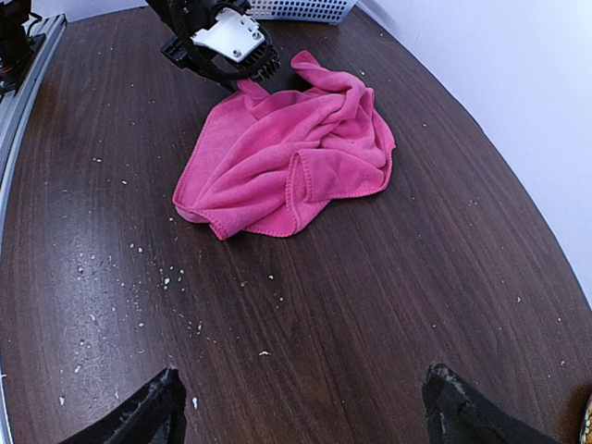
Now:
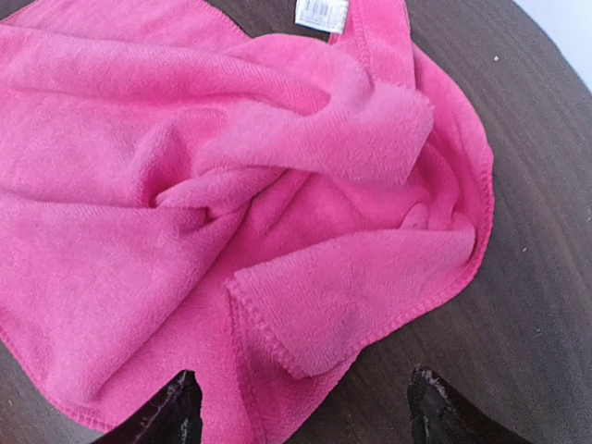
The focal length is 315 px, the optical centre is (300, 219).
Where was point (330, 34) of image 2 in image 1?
hidden
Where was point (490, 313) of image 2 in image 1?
[387, 212]
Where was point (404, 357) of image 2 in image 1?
[339, 211]
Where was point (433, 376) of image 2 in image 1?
on the gripper
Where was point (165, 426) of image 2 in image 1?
on the gripper
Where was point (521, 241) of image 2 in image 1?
[411, 193]
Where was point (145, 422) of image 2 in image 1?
on the gripper
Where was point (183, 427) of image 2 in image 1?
on the gripper
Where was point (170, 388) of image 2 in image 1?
on the gripper
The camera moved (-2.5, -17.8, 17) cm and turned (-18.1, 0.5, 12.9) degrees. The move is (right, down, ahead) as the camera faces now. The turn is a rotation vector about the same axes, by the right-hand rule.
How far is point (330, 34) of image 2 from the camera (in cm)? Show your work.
Match in image 1: hidden, so can't triangulate
Depth by eye ≈ 17.1 cm
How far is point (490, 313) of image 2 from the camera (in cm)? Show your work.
Match in image 1: (387, 212)
Lens distortion: too large to triangulate
Depth by eye ≈ 14.0 cm
